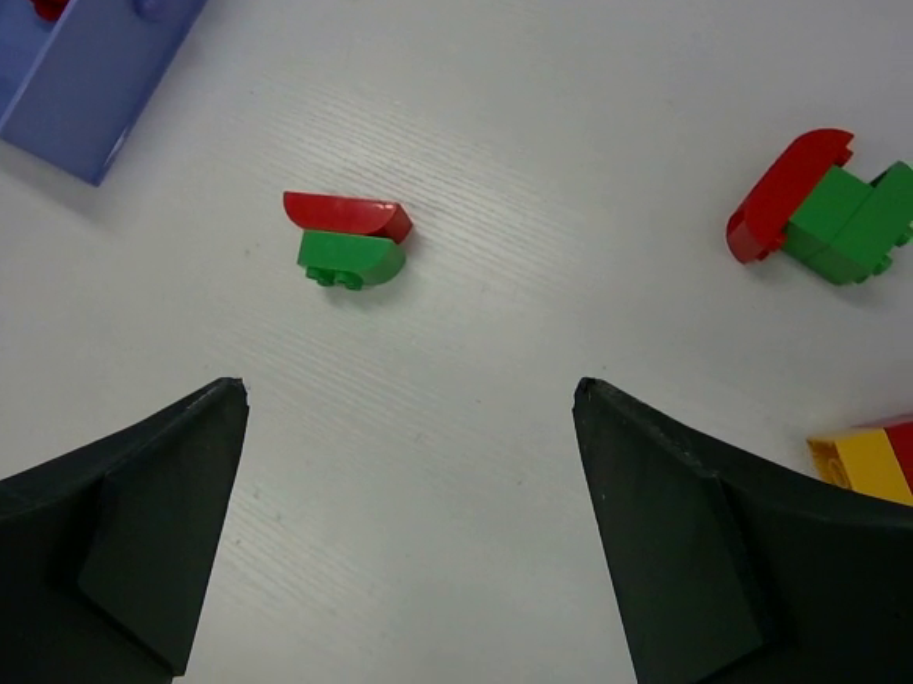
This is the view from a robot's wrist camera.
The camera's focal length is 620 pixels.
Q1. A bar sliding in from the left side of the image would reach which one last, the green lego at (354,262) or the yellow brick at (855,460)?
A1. the yellow brick

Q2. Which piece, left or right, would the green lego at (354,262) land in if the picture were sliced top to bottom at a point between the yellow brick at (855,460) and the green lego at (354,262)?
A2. left

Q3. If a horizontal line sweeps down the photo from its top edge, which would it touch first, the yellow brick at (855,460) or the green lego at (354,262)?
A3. the green lego

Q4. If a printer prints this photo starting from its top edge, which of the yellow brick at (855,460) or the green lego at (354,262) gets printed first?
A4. the green lego

